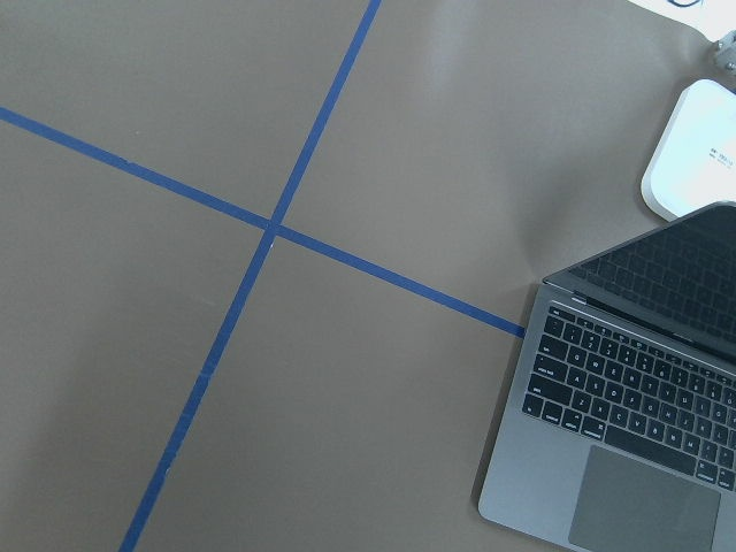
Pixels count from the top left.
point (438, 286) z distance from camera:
48.5 cm
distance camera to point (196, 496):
41.8 cm
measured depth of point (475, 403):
47.0 cm
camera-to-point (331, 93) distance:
50.3 cm
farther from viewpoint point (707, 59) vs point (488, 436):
point (707, 59)
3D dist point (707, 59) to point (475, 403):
46.8 cm
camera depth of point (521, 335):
49.0 cm
